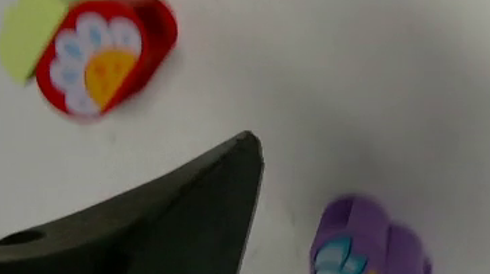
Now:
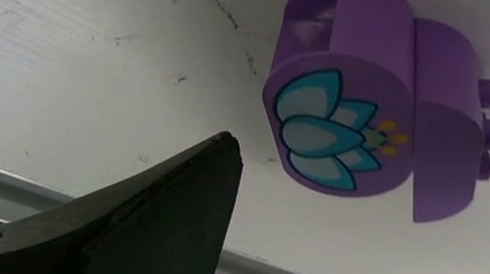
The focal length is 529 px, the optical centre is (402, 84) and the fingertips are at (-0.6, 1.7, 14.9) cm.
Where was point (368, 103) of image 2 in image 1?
[363, 257]
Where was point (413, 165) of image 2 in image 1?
out of view
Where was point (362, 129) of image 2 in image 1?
out of view
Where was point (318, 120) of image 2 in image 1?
[336, 269]
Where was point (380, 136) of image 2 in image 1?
out of view
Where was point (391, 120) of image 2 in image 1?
[374, 269]
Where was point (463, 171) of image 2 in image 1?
out of view
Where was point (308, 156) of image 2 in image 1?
out of view
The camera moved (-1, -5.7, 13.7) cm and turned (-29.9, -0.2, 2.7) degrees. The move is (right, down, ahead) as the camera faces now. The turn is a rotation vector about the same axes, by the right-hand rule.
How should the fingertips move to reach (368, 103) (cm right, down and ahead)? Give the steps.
Match in image 1: (363, 257)
Lens distortion: small
With the camera's turn undone = (363, 257) rotated by (29.9, 0.2, -2.7) degrees = (367, -25)
Disparity in y = -25 - 103 = -128 px
Pixels from centre = -25 - 84 = -109 px
Depth = (focal length × move down - pixels from centre × move ahead) / disparity = (529 × (-5.7) - (-109) × 13.7) / (-128) = (-3015.3 - (-1493.3)) / (-128) = -1522 / (-128) = 11.9 cm
Right of the camera = (x - centre x) × depth / focal length = (368 - 402) × 11.9 / 529 = -0.8 cm
Down from the camera = (y - centre y) × depth / focal length = (103 - 84) × 11.9 / 529 = 0.4 cm
Offset = (right, down, depth) - fingertips = (-0.8, 0.4, 11.9) - (-0.6, 1.7, 14.9) = (-0.2, -1.3, -3.0) cm
Between the fingers? no
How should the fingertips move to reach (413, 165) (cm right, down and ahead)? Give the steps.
Match in image 1: out of view, so can't triangulate
Estimated depth ≈ 14.6 cm
Right of the camera = (x - centre x) × depth / focal length = (413 - 402) × 14.6 / 529 = 0.3 cm
Down from the camera = (y - centre y) × depth / focal length = (165 - 84) × 14.6 / 529 = 2.2 cm
Offset = (right, down, depth) - fingertips = (0.3, 2.2, 14.6) - (-0.6, 1.7, 14.9) = (0.9, 0.5, -0.3) cm
Between the fingers? yes
